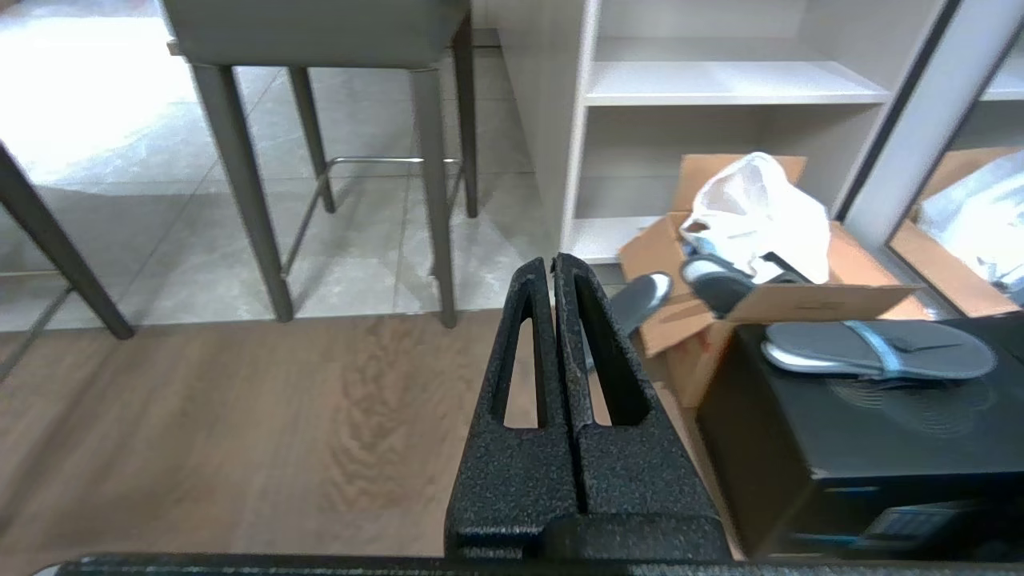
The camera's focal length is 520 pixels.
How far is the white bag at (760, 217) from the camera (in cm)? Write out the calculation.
True span ≈ 24.1 cm
Opposite edges: (704, 185), (826, 255)
Span in the image = √((826 - 704)² + (255 - 185)²) = 141 px
Depth = focal length · true span / span in the image = 520 · 24.1 / 141 = 88.9 cm
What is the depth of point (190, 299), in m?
1.12
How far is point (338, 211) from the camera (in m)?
1.40
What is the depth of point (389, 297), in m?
1.15
